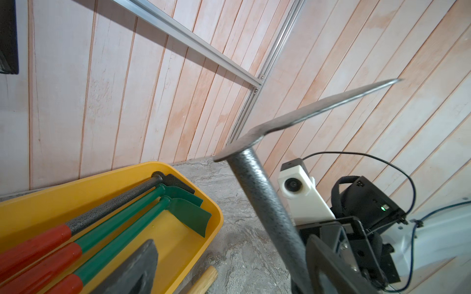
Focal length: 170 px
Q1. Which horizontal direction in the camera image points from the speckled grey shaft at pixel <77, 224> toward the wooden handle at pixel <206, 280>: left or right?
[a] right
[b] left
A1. a

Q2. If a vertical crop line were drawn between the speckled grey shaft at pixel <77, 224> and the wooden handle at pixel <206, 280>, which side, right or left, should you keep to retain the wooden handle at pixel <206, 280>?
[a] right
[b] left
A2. a

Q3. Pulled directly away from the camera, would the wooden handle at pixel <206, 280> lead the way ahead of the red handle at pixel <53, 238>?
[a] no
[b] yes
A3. b

